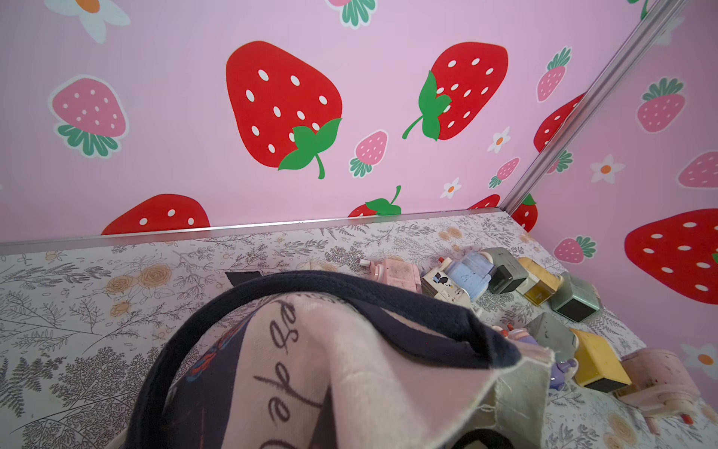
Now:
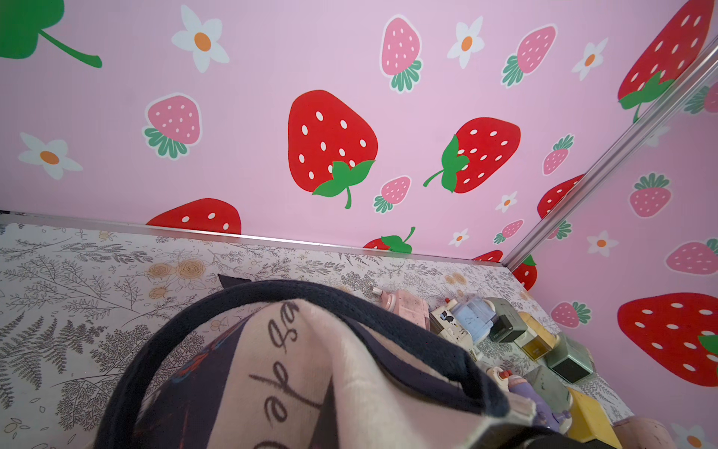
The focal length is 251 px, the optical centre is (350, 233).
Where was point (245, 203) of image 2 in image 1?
[205, 192]
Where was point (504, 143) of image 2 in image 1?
[489, 71]
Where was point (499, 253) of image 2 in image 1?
[496, 197]
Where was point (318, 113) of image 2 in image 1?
[261, 72]
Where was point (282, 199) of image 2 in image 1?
[245, 181]
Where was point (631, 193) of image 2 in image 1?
[639, 106]
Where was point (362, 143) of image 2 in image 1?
[323, 99]
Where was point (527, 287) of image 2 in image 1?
[528, 229]
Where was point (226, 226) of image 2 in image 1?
[190, 220]
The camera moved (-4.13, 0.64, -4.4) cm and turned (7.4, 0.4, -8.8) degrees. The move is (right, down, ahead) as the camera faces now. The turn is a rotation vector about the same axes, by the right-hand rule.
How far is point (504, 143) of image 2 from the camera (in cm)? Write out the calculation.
Same point in image 1: (489, 71)
Lens distortion: small, but non-square pixels can throw off triangulation
Estimated depth ~ 52.6 cm
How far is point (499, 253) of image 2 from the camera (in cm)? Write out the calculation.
Same point in image 1: (496, 197)
Lens distortion: small
Without the rotation = (496, 197) rotated by (-7.4, -0.4, 8.8) degrees = (494, 252)
Shift in x = 494 - 499 = -5 px, too small to triangulate
Estimated depth ~ 77.7 cm
